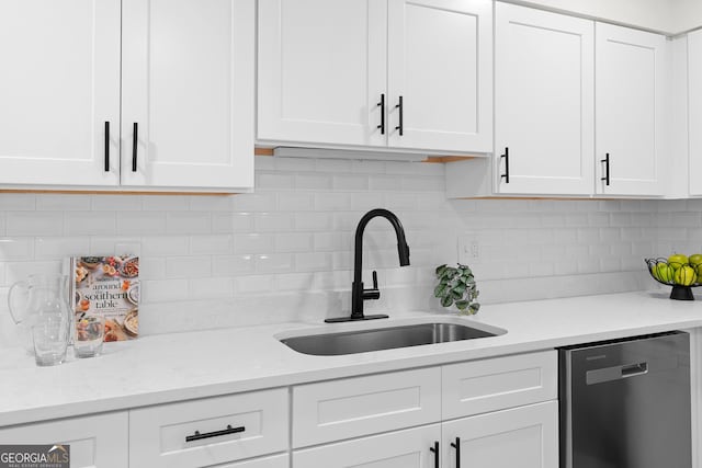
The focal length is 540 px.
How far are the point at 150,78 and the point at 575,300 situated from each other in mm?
2119

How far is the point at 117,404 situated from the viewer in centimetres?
124

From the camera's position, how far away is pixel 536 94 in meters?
2.25

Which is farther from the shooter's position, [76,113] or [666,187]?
[666,187]

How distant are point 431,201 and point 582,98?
0.79 meters

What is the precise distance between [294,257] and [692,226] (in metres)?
2.16

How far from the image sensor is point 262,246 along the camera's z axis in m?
2.09

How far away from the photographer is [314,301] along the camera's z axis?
7.11ft

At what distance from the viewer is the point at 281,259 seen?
212 cm

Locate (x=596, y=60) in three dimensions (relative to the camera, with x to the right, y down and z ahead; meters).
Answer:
(1.08, -0.77, 2.40)

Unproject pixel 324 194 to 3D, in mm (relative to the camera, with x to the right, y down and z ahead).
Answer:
(-108, -159, 2188)

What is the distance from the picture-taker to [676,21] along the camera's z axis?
2594 millimetres

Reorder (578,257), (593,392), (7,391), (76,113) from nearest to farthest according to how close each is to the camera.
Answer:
(7,391) < (76,113) < (593,392) < (578,257)

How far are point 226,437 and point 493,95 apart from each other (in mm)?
1584

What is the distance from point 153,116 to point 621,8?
2.11 m

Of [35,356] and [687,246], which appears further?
[687,246]

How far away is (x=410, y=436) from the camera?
158 cm

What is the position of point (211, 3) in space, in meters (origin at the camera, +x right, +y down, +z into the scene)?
(-0.43, -0.71, 1.66)

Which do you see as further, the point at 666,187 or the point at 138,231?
the point at 666,187

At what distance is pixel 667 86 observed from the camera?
2.61 metres

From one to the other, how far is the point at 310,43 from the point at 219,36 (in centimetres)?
31

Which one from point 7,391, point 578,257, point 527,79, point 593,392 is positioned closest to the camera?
point 7,391

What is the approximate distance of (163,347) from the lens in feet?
5.63
